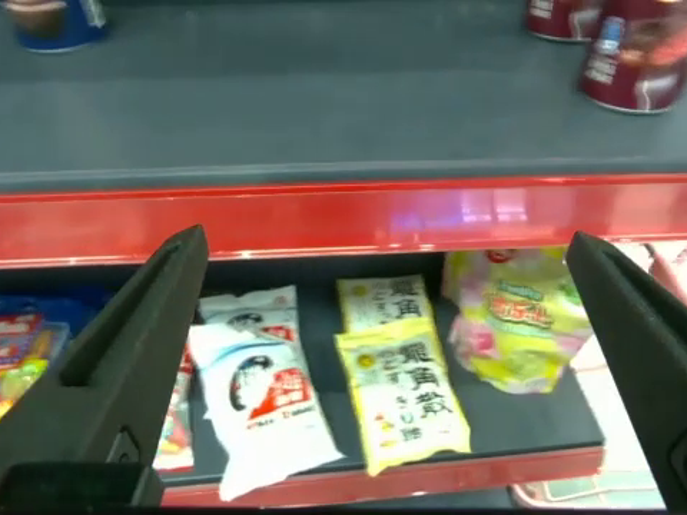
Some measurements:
**From this vantage point, how far off is the surface at column 679, row 341? Roughly is fine.**
The distance from the camera to the surface at column 679, row 341 comes out to 9 cm.

**From this vantage point, how far off is the surface at column 83, row 112? Roughly is fine.**
The distance from the camera to the surface at column 83, row 112 comes out to 30 cm.

**From this vantage point, how far off is the surface at column 328, row 146? Roughly is fine.**
The distance from the camera to the surface at column 328, row 146 comes out to 26 cm.

**From this vantage point, how far off is the surface at column 674, row 23? Roughly is fine.**
The distance from the camera to the surface at column 674, row 23 comes out to 26 cm.

**From this vantage point, how far off is the surface at column 477, row 180? Roughly is fine.**
The distance from the camera to the surface at column 477, row 180 comes out to 24 cm.

**From this vantage point, how far off is the surface at column 351, row 235? Roughly is fine.**
The distance from the camera to the surface at column 351, row 235 comes out to 25 cm.

